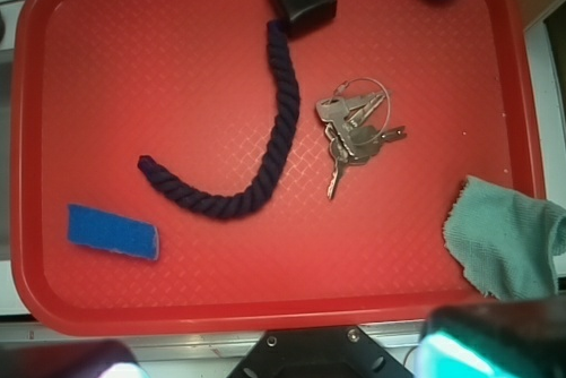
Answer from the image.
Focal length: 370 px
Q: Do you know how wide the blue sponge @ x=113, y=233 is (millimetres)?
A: 28 mm.
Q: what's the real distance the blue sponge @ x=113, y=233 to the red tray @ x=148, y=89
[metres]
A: 0.121 m.
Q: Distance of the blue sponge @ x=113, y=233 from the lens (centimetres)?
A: 28.0 cm.
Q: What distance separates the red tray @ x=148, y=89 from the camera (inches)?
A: 11.9 in.
